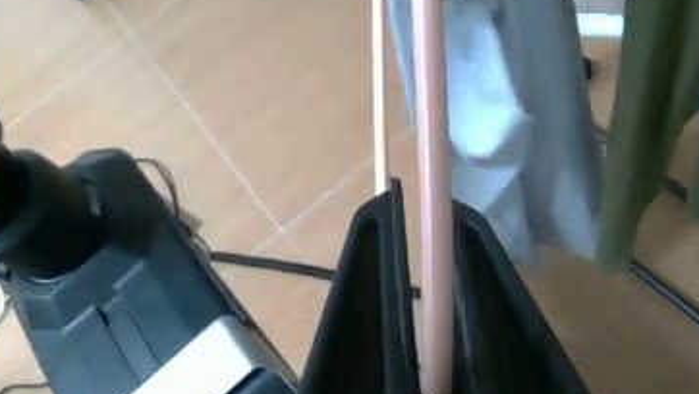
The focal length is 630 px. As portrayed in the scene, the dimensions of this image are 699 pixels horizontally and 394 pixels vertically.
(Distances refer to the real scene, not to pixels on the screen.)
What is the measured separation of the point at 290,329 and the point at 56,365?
2.502 feet

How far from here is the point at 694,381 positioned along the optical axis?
93.5 centimetres

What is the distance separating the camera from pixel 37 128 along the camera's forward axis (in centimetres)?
171.6

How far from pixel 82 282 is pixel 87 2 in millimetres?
1617

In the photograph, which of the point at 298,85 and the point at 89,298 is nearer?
the point at 89,298

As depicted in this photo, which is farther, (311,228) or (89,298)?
(311,228)

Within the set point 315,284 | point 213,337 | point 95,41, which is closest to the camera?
point 213,337

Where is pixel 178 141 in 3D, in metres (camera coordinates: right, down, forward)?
(-0.412, -0.131, 1.538)

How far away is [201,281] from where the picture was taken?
1.540 ft

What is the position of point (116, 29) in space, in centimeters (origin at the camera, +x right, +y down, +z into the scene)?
(-64.3, -45.9, 178.5)

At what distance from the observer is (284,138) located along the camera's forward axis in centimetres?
143.2

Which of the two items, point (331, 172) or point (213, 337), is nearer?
point (213, 337)

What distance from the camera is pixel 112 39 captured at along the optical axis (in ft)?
5.827

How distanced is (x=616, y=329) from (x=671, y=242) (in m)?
0.173

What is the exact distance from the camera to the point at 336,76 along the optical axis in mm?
1449

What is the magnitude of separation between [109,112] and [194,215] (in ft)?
1.458

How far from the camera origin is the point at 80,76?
1.756 meters

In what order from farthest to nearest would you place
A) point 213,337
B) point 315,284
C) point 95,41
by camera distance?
point 95,41, point 315,284, point 213,337

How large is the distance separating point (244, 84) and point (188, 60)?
0.199 metres

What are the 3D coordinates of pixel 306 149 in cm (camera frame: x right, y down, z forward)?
(-9.7, -10.3, 139.9)

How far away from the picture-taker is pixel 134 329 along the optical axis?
0.466m

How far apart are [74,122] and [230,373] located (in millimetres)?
1445

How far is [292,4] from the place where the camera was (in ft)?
5.181
